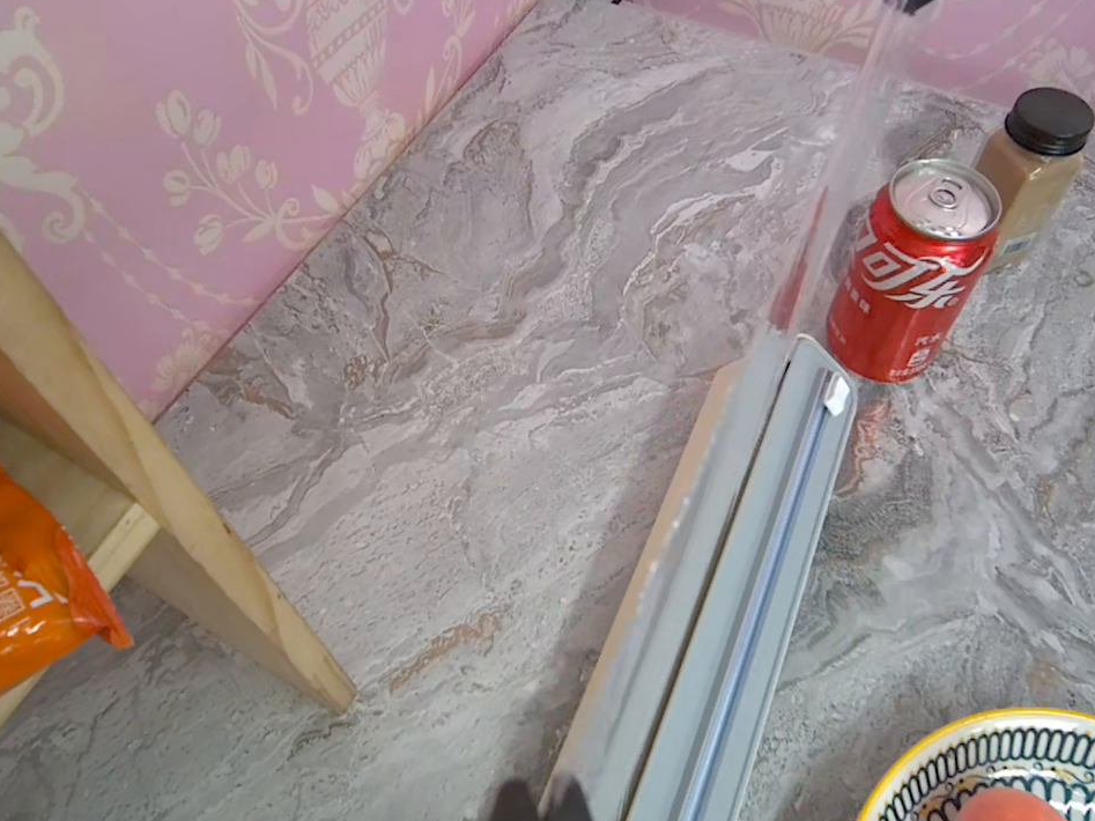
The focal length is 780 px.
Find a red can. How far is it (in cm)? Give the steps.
Position in the image: (932, 219)
Edge pixels: (857, 244), (967, 296)
Span in pixels = sqrt((967 - 857)**2 + (296 - 244)**2) = 122 px
True span ~ 6.0 cm
Depth = focal length * true span / span in pixels = 780 * 6.0 / 122 = 38.4 cm
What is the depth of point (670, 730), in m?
0.323
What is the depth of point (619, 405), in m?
0.476
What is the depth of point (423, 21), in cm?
59.8
